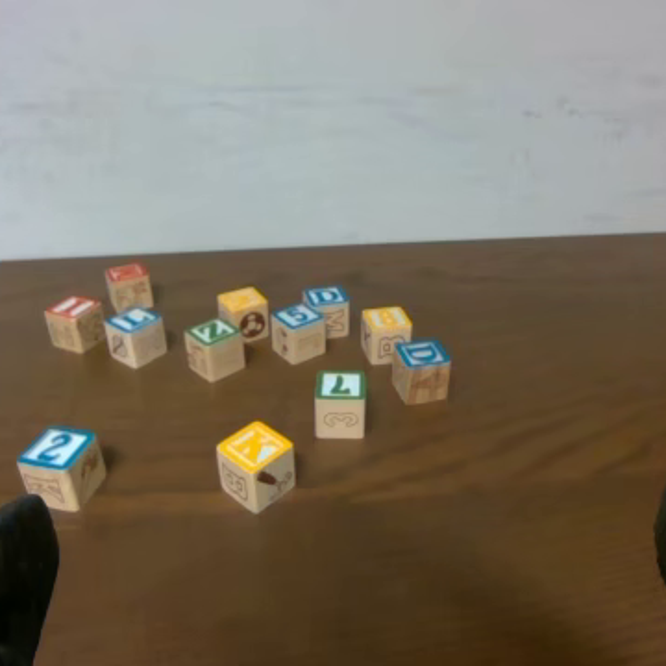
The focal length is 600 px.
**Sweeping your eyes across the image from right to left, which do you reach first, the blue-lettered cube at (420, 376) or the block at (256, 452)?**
the blue-lettered cube

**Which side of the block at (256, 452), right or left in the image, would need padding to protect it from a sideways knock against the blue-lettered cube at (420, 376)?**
right

